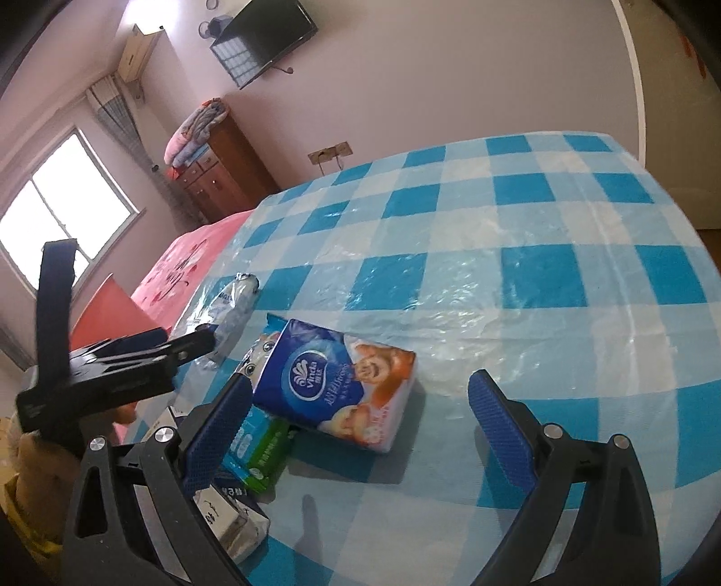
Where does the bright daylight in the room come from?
It comes from the window on the left side of the photo.
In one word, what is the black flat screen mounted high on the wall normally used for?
Watching
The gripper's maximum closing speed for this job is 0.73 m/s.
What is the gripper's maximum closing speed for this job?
The maximum closing speed is 0.73 m/s.
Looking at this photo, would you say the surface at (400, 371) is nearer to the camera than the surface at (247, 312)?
Yes
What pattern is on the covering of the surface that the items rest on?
The covering has a blue and white checked pattern.
